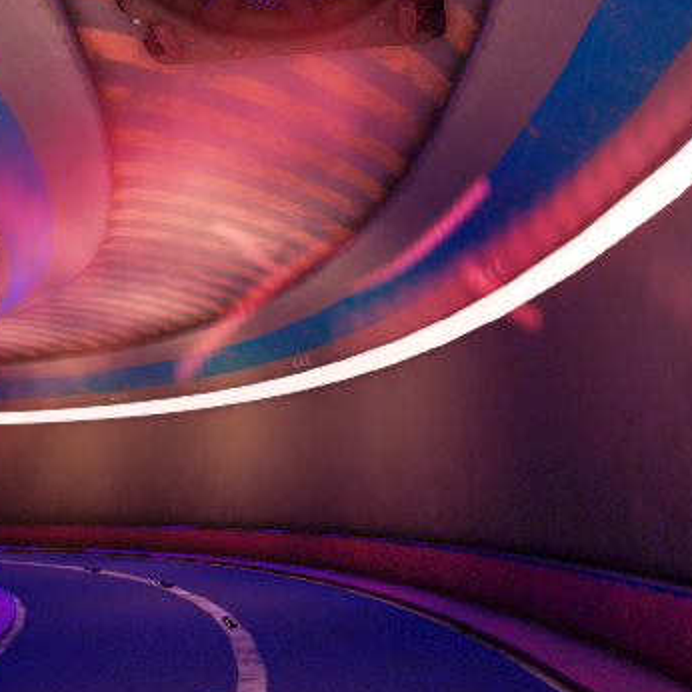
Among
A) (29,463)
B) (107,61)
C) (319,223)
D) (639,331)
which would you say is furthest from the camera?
(29,463)

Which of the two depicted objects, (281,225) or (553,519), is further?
(281,225)

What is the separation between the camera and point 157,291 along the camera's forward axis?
30.3 m

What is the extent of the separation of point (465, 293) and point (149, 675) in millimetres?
12938

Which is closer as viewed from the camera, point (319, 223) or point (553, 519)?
point (553, 519)

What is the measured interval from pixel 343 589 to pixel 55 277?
49.6ft

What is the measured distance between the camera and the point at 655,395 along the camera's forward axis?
39.0ft

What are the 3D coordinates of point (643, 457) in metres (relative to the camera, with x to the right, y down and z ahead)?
(5.61, 2.01, 12.36)

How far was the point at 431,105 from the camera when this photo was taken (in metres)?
14.7

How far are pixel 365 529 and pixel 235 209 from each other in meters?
13.4

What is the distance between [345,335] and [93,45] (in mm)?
16874

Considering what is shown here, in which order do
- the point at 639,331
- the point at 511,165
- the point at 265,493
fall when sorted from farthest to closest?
1. the point at 265,493
2. the point at 511,165
3. the point at 639,331

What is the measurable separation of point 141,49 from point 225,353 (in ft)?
74.9

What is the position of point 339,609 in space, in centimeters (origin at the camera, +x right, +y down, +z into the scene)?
(-17, 693, 1832)

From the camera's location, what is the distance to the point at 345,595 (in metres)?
20.9

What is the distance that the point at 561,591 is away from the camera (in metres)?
14.4

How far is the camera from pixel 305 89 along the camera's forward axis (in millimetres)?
14745

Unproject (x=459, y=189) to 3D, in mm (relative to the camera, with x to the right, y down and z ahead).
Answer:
(3026, -4255, 16644)

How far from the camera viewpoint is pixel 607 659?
11892 mm

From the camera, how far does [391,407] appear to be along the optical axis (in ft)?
82.8

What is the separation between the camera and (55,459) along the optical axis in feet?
142

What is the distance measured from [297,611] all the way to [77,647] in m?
5.90

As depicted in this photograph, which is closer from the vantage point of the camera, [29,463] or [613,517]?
[613,517]
